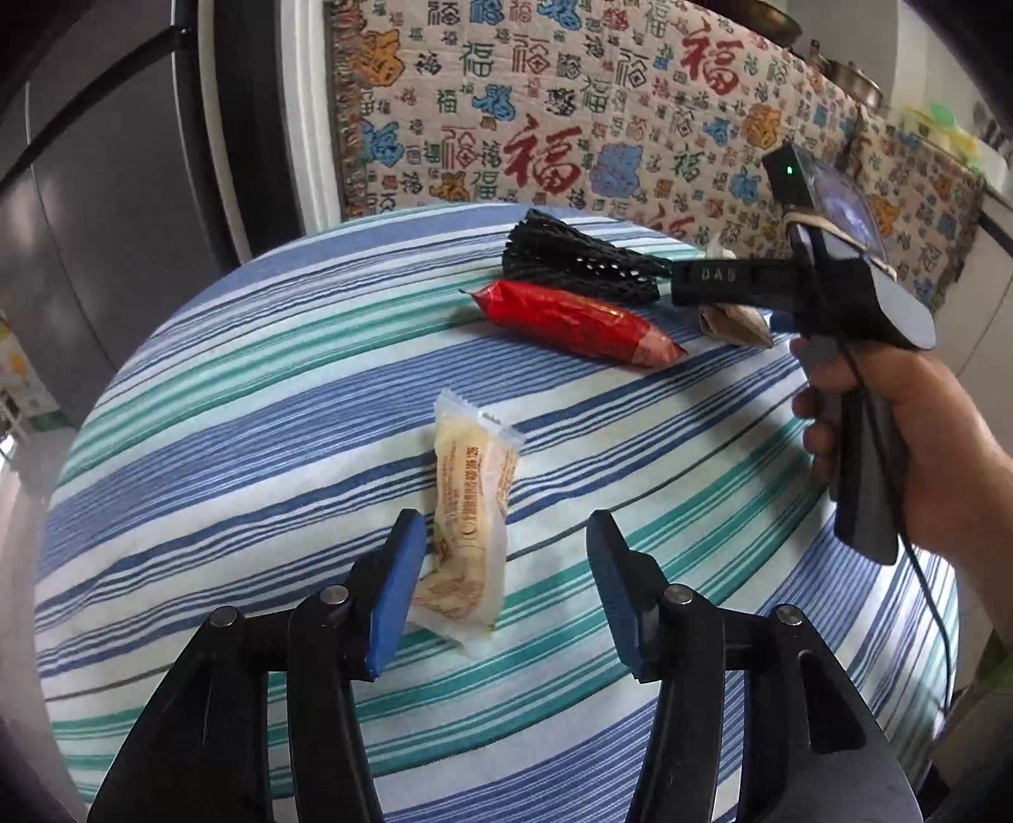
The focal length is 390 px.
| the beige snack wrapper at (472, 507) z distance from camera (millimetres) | 133 |
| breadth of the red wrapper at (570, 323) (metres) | 0.032 |
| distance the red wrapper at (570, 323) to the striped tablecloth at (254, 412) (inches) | 7.0 |
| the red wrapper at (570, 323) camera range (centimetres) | 20.7 |
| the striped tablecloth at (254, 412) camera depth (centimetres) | 17.8 |
